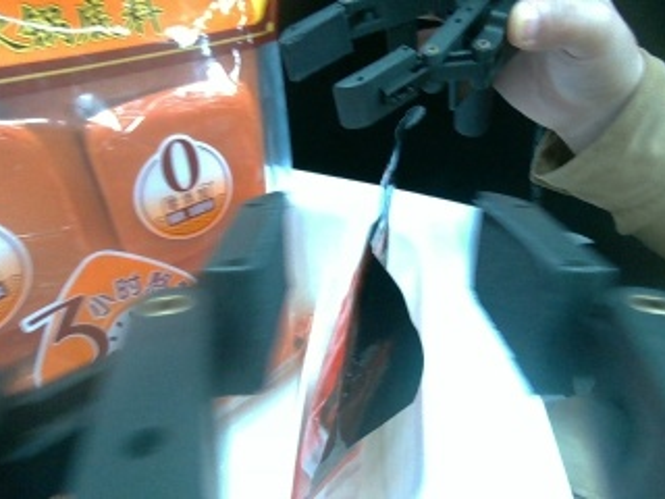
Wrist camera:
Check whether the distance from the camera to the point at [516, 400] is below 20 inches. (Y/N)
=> Y
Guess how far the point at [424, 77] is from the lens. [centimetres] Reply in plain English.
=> From where the picture was taken, the point at [424, 77] is about 21.1 centimetres away.
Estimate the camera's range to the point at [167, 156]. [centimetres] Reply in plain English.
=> In camera coordinates, the point at [167, 156] has a depth of 15.1 centimetres.
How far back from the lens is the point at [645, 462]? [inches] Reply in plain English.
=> From the viewpoint of this photo, the point at [645, 462] is 2.3 inches away.
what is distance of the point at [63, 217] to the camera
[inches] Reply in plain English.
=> Measured from the camera, the point at [63, 217] is 5.3 inches away.
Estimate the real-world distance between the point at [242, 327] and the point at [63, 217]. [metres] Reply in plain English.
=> The 3D distance between the point at [242, 327] and the point at [63, 217] comes to 0.084 metres.
